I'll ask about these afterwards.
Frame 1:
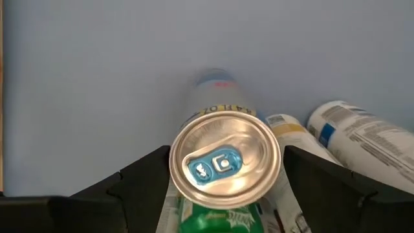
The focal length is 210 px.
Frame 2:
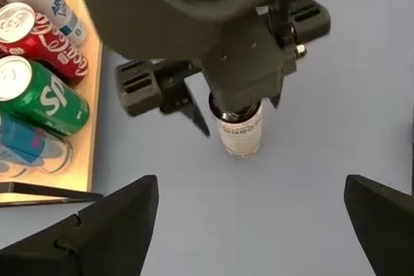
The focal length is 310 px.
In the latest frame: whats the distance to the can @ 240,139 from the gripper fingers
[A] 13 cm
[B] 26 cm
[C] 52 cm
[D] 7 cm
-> [B]
